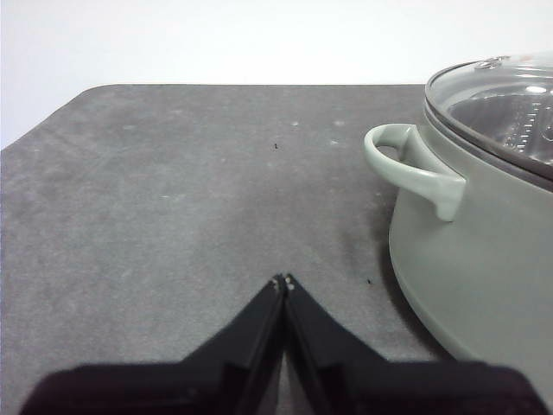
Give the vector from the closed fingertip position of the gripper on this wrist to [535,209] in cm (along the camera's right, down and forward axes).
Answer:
(10.3, -2.6, 2.8)

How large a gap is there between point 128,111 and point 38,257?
14.13 inches

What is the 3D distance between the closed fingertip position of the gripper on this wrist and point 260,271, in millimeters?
184

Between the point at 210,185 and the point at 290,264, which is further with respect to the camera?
the point at 210,185

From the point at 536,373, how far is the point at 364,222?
0.20m

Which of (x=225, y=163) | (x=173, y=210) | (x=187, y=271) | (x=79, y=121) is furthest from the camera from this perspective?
(x=79, y=121)

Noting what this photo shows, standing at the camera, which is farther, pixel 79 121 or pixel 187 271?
pixel 79 121

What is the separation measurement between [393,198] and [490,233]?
22.6 cm

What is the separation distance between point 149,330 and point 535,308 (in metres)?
0.22

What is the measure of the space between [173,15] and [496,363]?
2.347 ft

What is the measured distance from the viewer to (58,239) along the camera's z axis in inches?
13.66

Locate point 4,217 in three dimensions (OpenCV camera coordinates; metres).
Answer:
(-0.265, 0.009, 0.375)

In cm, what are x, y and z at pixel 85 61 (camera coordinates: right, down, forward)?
(-36.5, -27.1, 73.1)

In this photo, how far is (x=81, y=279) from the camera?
0.999ft

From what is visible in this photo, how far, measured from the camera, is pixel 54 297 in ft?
0.95

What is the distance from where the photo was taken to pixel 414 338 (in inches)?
10.23

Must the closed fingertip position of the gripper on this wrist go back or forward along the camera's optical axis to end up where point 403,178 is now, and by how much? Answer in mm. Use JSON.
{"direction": "forward", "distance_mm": 61}

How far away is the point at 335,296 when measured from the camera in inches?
11.48

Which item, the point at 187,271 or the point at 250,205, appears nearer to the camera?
the point at 187,271

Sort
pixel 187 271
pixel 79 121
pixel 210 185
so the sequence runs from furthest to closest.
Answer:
pixel 79 121, pixel 210 185, pixel 187 271

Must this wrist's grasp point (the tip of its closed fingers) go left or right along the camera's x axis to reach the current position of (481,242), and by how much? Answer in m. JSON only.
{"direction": "right", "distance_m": 0.094}

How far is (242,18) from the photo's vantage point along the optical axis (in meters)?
0.70

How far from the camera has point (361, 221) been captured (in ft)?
1.22

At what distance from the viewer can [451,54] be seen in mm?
735

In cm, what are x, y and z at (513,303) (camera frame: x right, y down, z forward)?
(10.4, 4.3, 17.8)

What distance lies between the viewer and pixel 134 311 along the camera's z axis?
27.8 centimetres

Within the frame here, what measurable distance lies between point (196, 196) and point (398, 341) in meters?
0.24
